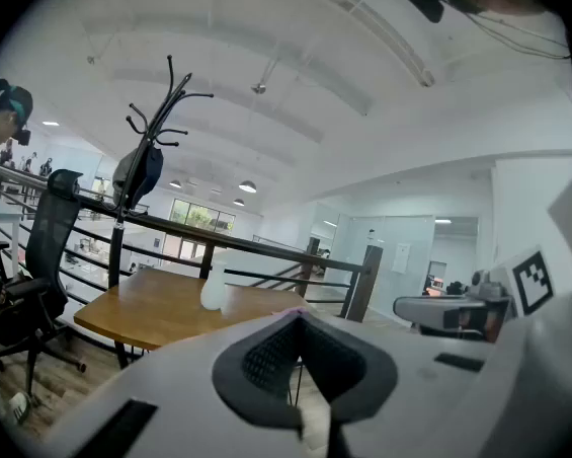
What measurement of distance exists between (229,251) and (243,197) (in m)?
4.230

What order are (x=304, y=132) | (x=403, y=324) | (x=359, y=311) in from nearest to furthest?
(x=359, y=311) → (x=403, y=324) → (x=304, y=132)

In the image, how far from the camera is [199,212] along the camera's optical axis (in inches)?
224.16

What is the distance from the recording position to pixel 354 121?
8.079 ft

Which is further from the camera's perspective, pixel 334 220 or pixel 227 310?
pixel 334 220

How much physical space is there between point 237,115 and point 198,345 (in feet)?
14.073

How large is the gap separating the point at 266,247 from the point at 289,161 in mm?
4068

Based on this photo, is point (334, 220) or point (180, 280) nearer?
point (180, 280)

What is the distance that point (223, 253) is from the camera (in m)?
2.326

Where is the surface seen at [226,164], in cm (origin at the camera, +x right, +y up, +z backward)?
(-208.8, 225.3, -498.6)

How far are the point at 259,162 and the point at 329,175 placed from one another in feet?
9.232

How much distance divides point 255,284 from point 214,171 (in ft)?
16.184

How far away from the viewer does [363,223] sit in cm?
412.8

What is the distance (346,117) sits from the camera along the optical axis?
2.593 metres

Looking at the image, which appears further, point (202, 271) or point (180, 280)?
point (202, 271)

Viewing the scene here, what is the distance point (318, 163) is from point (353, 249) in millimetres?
2602

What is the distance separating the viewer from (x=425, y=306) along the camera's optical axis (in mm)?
116

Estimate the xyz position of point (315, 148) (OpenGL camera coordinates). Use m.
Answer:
(0.759, 2.151, -3.771)

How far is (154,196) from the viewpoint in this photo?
16.742 ft

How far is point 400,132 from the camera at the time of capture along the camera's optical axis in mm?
1526

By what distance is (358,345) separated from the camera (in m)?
0.056

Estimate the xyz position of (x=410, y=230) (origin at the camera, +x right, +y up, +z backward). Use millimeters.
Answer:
(2768, -4, -2806)

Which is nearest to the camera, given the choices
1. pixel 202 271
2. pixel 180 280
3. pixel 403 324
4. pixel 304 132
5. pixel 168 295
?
pixel 168 295
